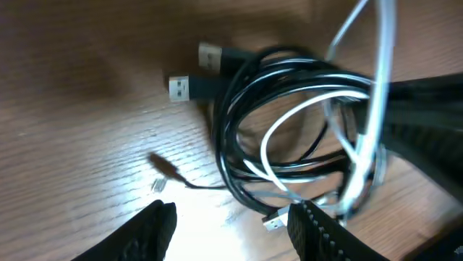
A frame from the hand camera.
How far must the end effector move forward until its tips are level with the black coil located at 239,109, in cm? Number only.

5.6

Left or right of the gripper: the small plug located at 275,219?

right

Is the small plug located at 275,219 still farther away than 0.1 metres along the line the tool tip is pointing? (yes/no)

No.

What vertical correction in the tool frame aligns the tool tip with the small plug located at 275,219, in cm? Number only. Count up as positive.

-5.3

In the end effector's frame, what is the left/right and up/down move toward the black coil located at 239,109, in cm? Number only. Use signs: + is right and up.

(0.4, 2.4)

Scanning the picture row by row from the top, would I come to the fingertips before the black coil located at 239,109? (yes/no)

No.

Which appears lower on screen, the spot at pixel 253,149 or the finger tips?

The finger tips.

